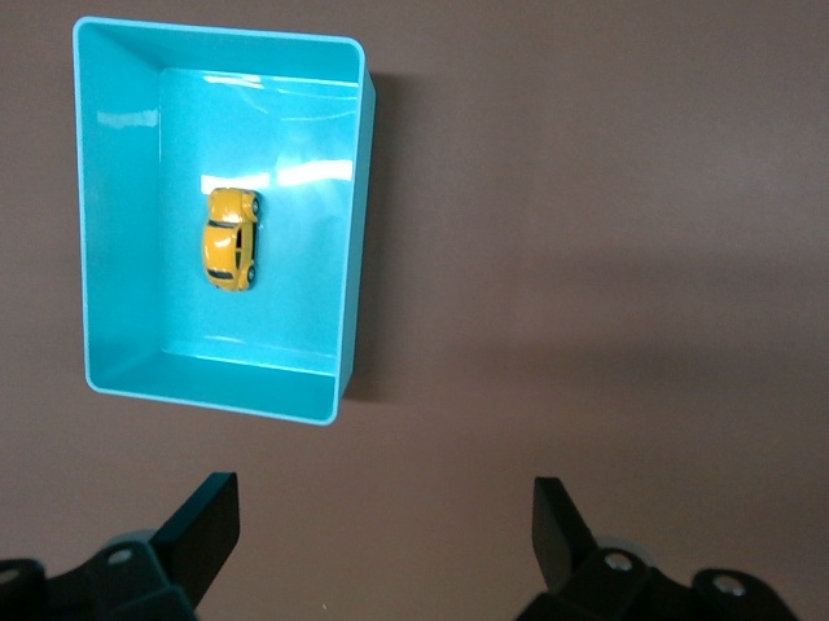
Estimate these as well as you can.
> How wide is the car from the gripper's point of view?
0.049 m
